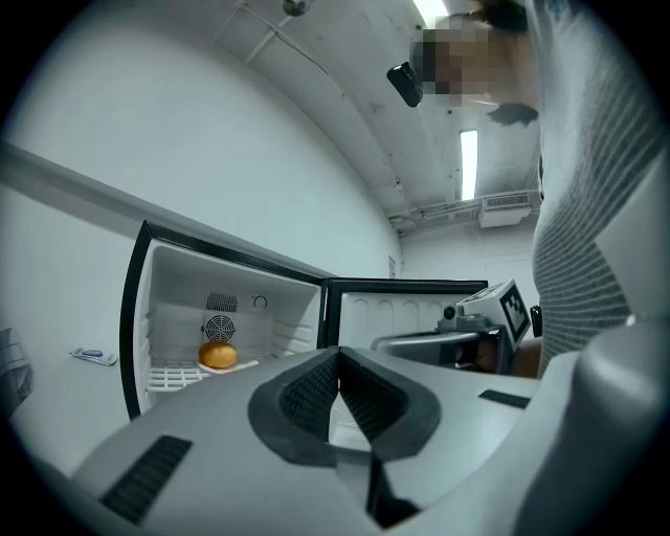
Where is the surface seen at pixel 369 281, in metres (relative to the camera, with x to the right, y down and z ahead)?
(0.081, 0.033, 0.384)

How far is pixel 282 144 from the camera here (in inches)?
42.15

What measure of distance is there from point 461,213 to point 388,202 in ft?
4.960

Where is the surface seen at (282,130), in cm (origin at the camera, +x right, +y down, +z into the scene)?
(-46.4, -118.5, 107.0)

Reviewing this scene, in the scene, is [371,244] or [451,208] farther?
[451,208]

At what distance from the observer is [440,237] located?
115.27 inches

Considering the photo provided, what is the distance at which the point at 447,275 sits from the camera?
105.87 inches

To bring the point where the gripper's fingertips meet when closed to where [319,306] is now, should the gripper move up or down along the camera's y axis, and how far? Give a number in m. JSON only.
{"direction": "down", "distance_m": 0.051}

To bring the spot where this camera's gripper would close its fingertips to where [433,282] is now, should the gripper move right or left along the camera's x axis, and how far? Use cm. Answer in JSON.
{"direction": "right", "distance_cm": 22.7}

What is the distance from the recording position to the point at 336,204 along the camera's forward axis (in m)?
1.602

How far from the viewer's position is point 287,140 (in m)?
1.112

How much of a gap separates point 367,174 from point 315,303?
91.09 inches

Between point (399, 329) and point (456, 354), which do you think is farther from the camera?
point (399, 329)

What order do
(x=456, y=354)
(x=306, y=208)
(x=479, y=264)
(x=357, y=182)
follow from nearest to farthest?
(x=456, y=354), (x=306, y=208), (x=357, y=182), (x=479, y=264)

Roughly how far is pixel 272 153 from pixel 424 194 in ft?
8.303

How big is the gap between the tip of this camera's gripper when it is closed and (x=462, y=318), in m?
0.146

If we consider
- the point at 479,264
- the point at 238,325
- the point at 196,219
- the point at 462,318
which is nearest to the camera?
the point at 462,318

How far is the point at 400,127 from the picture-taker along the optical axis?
59.86 inches

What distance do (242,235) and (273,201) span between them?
0.340m

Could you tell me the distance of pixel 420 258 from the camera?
308.7cm

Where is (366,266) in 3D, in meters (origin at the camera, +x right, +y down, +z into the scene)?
(0.398, -0.016, 2.010)

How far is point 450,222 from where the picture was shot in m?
2.826

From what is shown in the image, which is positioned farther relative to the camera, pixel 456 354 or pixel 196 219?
pixel 196 219

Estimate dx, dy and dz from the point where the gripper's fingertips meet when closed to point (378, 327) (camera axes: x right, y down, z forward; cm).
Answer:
(9.3, 8.9, 24.9)

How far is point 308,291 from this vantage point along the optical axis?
43.5 centimetres

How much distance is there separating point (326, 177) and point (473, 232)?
3.024 m

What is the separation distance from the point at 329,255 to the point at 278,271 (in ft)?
3.652
